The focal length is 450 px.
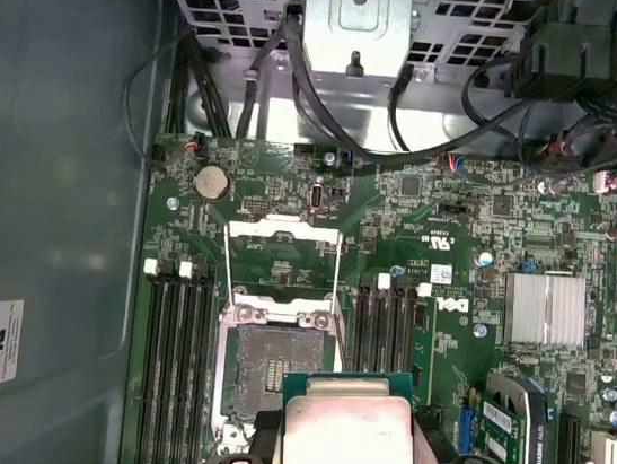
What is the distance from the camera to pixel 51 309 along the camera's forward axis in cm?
19.2

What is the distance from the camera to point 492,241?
0.901ft

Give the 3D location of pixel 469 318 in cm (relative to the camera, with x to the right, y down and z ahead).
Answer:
(9.9, 5.3, 27.0)

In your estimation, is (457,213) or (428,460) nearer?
(428,460)

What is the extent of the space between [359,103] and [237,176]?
0.312 feet

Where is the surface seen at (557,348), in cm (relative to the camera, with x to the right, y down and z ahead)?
(15.3, 7.1, 26.6)

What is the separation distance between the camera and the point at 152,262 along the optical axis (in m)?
0.262

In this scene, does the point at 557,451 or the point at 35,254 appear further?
the point at 557,451

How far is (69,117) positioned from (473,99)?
0.787ft

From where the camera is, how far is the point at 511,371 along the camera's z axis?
10.45 inches

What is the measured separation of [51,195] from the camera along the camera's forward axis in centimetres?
18.6

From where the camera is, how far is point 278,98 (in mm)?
302

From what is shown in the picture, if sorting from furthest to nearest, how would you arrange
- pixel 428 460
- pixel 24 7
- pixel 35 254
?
pixel 35 254 → pixel 24 7 → pixel 428 460

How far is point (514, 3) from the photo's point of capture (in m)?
0.225

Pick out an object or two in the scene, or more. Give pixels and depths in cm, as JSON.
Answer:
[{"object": "cpu cover", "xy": [284, 222], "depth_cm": 27.6}]

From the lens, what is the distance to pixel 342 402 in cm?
14.6

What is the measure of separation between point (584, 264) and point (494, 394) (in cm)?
10.6

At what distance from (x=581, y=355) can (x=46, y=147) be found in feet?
1.000
